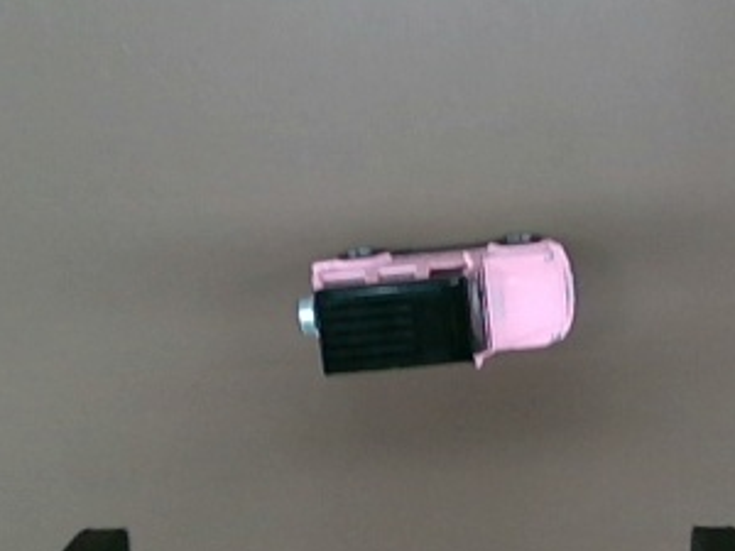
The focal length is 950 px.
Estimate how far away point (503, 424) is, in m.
0.496
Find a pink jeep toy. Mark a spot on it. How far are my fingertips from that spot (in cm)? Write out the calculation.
Where the fingertips would meet: pixel (413, 543), depth ≈ 16.4 cm
Pink jeep toy: pixel (385, 309), depth ≈ 43.7 cm
Forward = object depth − fingertip depth = 43.7 − 16.4 = 27.3 cm
Right of the fingertips ≈ -3.0 cm
Down from the fingertips ≈ -0.5 cm
Total distance = √(forward² + right² + down²) = √(27.3² + (-3.0)² + (-0.5)²) = 27.5 cm
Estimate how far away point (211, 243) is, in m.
0.482
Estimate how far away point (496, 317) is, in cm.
45.4
